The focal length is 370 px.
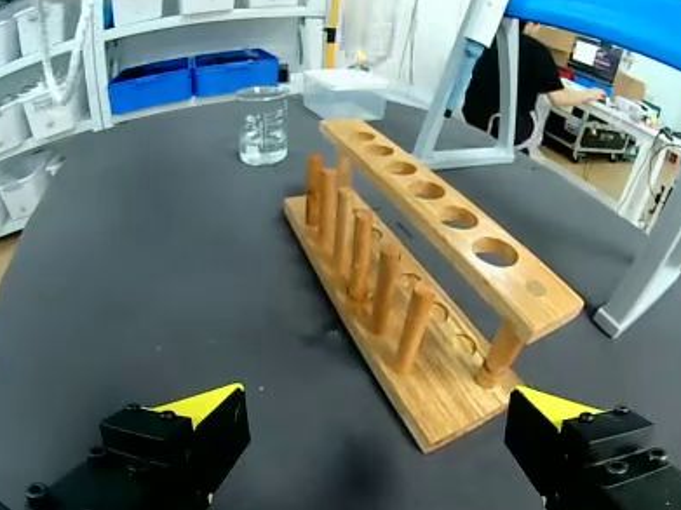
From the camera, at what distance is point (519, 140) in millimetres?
1531

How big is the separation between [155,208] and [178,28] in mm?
2055

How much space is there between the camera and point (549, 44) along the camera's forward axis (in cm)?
240.1

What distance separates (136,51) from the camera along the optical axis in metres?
1.70

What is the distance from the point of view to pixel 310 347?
0.22 metres

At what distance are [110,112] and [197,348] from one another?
5.727ft

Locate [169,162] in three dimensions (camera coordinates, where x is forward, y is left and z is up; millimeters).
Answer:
(430, 223, 118)

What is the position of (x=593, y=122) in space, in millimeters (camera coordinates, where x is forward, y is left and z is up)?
(2508, -2171, 1188)

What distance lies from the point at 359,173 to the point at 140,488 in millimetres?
388

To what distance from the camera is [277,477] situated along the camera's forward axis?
15.2cm

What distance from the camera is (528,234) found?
324 millimetres

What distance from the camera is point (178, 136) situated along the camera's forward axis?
511mm

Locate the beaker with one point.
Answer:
[265, 126]

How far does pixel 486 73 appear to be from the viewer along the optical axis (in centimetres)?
149.2

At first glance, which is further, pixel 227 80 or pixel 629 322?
pixel 227 80

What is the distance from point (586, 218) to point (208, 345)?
0.41m

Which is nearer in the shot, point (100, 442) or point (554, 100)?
point (100, 442)

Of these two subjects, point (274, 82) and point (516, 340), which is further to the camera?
point (274, 82)
